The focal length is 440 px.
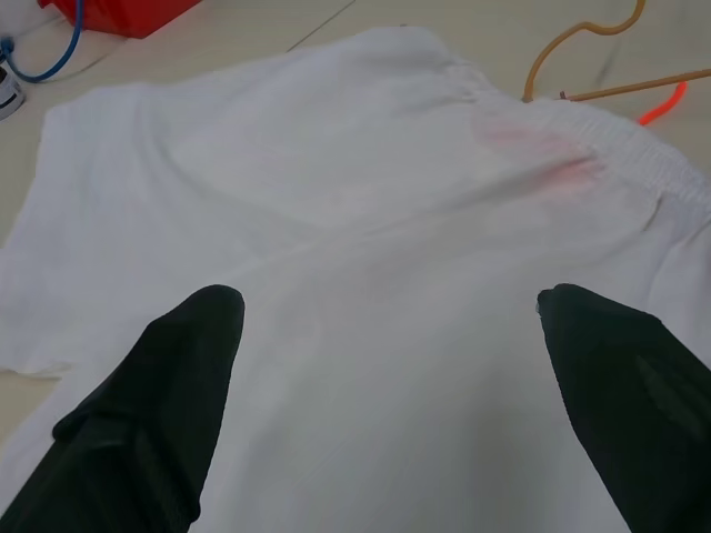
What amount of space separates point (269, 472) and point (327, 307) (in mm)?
77

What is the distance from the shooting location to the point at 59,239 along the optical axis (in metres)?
0.275

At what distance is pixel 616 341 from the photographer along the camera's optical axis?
0.233ft

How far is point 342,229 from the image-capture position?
0.784 ft

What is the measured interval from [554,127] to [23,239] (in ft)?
1.116

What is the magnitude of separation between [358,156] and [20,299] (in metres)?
0.212

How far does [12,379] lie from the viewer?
0.216 m

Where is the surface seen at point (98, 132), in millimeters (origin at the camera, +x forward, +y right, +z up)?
(337, -201, 107)

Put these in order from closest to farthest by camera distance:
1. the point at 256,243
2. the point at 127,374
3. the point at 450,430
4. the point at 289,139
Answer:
1. the point at 127,374
2. the point at 450,430
3. the point at 256,243
4. the point at 289,139

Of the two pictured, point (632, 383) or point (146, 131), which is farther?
point (146, 131)

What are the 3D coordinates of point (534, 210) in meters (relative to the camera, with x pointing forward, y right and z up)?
(0.227, 0.094, 0.031)

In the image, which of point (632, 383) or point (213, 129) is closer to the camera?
point (632, 383)

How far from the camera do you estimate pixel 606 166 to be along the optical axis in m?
0.234

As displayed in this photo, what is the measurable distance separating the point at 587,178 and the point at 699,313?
8.8 centimetres

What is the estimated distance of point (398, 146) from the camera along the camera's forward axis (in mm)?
272

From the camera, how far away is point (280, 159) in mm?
284

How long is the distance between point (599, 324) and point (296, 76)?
30.6cm

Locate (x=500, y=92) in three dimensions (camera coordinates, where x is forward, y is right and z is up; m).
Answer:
(0.294, 0.099, 0.121)

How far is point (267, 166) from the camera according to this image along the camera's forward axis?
283 millimetres

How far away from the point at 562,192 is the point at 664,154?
0.188ft

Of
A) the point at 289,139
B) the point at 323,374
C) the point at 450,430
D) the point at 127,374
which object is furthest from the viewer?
the point at 289,139

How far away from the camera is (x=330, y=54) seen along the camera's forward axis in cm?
31.9

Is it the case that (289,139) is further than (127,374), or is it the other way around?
(289,139)
